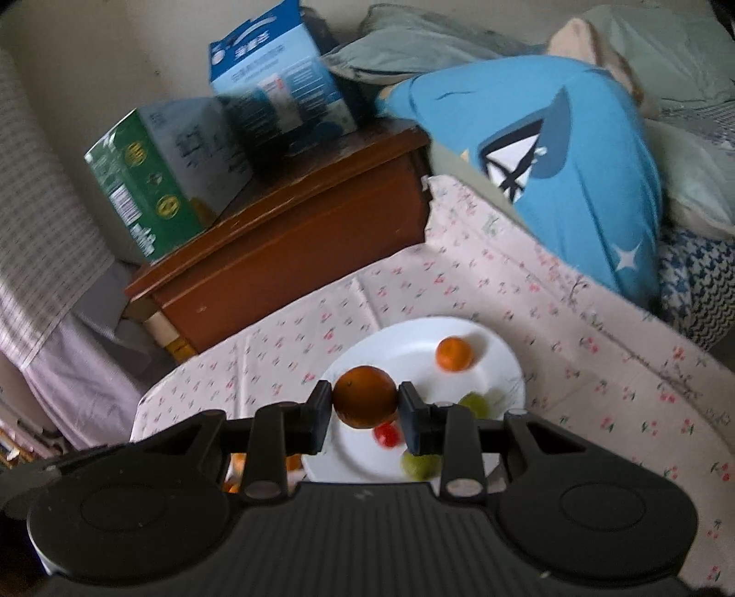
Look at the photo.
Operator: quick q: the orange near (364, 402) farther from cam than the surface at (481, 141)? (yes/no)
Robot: No.
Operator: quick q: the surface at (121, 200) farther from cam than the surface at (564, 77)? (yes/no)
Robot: Yes.
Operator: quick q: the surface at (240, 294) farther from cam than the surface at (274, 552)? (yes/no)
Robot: Yes.
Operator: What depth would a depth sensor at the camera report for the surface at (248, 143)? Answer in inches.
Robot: 24.2 in.
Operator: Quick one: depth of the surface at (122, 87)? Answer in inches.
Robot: 22.0 in.
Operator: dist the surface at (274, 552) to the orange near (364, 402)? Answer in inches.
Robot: 3.7 in.
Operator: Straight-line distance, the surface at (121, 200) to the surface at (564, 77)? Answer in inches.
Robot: 20.1 in.
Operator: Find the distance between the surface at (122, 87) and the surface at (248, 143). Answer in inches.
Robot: 16.8 in.
